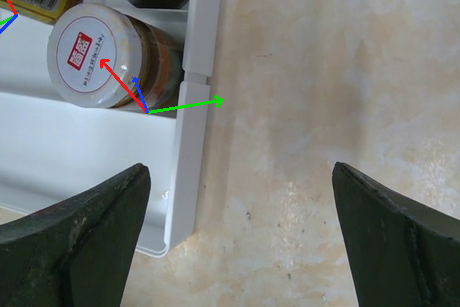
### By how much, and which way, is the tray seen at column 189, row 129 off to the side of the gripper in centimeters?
4.2 to the left

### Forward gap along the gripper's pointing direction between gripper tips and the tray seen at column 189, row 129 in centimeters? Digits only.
7.9

